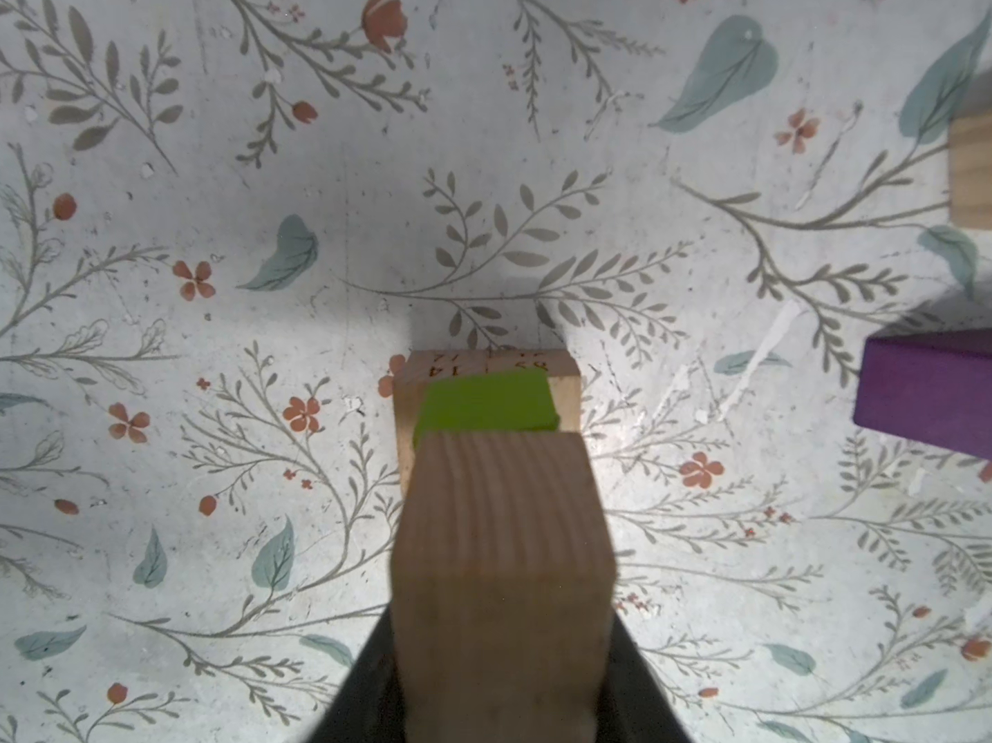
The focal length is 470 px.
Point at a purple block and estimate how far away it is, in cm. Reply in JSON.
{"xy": [962, 391], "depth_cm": 13.4}
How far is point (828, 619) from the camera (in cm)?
18.2
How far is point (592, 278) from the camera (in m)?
0.141
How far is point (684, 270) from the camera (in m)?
0.141
